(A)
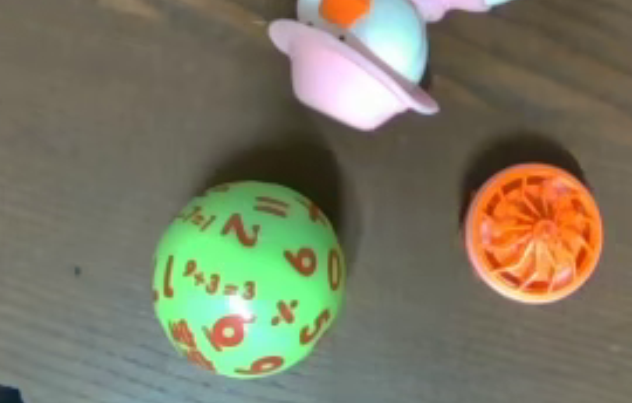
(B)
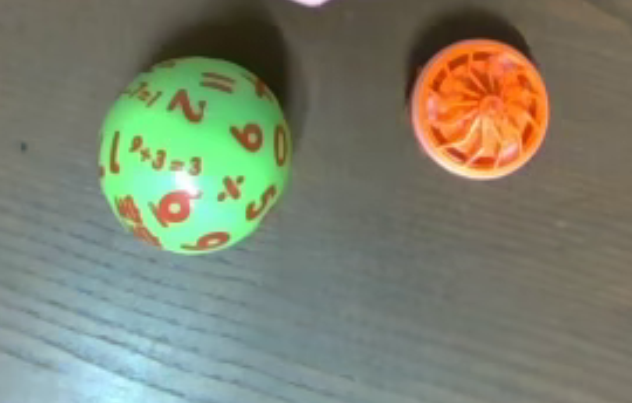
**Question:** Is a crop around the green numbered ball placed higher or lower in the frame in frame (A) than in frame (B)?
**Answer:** lower

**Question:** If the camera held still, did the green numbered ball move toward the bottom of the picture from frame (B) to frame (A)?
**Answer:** yes

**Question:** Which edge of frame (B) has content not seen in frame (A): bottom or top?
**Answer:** bottom

